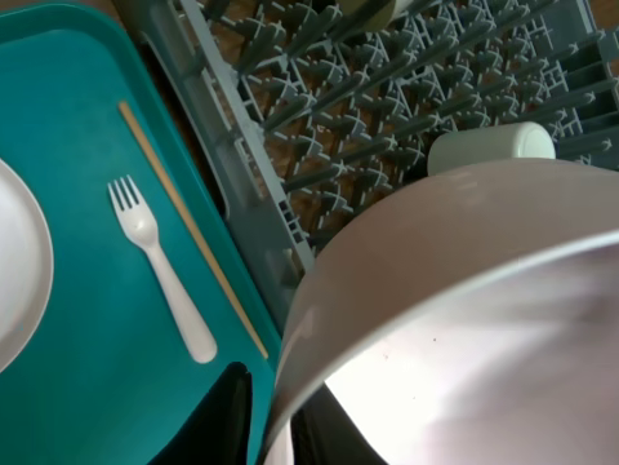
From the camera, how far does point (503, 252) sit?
6.5cm

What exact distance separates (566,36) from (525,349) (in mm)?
527

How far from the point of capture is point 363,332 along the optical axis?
6.8 centimetres

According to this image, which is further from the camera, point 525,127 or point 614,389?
point 525,127

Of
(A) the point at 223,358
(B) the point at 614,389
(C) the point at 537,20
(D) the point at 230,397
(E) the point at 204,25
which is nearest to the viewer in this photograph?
(D) the point at 230,397

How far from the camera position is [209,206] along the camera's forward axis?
0.331 metres

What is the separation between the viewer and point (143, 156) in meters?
0.321

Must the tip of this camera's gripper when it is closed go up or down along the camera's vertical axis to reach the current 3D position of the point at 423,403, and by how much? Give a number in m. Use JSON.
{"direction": "down", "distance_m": 0.023}

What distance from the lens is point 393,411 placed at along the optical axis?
0.461ft

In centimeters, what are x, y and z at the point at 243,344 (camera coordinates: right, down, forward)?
(-5.7, 9.5, 35.2)

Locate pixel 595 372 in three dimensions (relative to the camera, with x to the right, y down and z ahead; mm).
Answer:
(86, 42, 134)

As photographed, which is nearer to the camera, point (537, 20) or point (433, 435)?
point (433, 435)

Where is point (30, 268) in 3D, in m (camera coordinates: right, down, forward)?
(-0.194, 0.025, 0.273)

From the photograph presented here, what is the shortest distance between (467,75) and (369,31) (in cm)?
14.0

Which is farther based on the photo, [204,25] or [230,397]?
[204,25]

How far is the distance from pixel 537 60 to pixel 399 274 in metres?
0.561

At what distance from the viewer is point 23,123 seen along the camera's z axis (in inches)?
11.12

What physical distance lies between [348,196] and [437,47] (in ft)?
0.634

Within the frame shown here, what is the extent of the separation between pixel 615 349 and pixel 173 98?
1.048 feet

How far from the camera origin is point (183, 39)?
0.274 meters

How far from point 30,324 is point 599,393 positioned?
304 millimetres

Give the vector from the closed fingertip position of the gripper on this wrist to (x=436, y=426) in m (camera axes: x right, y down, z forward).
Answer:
(0.052, 0.031, 0.048)

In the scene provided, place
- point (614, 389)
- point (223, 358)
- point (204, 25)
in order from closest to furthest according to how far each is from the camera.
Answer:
point (614, 389) < point (204, 25) < point (223, 358)

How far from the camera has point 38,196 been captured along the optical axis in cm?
28.4

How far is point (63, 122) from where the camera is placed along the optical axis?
0.295 m

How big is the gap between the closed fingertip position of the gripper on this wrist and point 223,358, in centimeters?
26.6

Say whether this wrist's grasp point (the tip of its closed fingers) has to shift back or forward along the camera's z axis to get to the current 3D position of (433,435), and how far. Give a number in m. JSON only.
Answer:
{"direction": "forward", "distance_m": 0.048}
